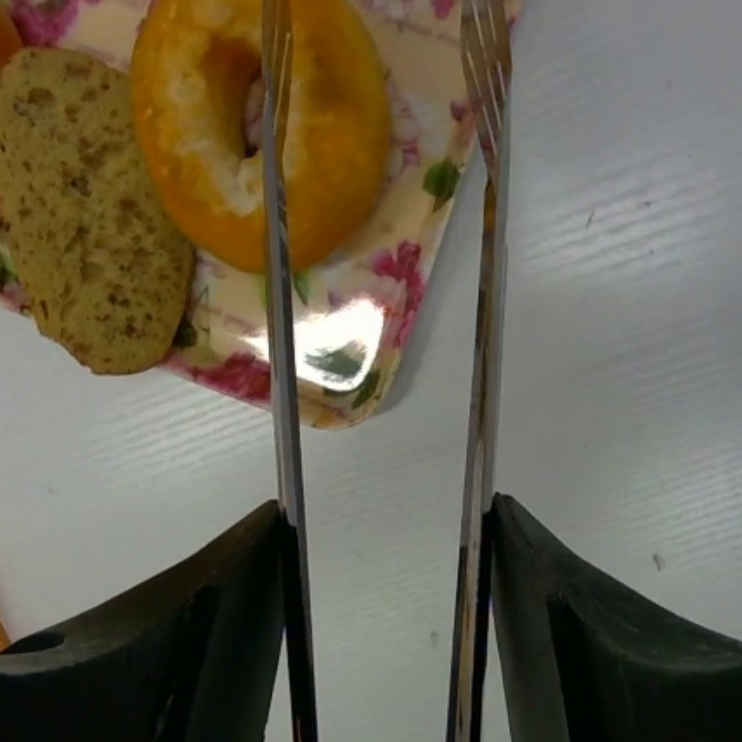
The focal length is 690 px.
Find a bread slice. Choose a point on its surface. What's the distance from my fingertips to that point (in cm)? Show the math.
Where the fingertips would meet: at (390, 509), depth ~ 14.9 cm
Bread slice: at (104, 264), depth ~ 23.7 cm
Ahead = object depth - fingertip depth = 23.7 - 14.9 = 8.8 cm
Right of the fingertips ~ -10.2 cm
Down from the fingertips ~ -7.4 cm
Total distance = sqrt(ahead**2 + right**2 + down**2) = sqrt(8.8**2 + (-10.2)**2 + (-7.4)**2) = 15.4 cm
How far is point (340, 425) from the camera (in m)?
0.247
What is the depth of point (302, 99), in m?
0.204
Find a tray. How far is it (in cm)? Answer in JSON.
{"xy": [359, 302], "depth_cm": 25.2}
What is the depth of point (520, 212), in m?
0.238
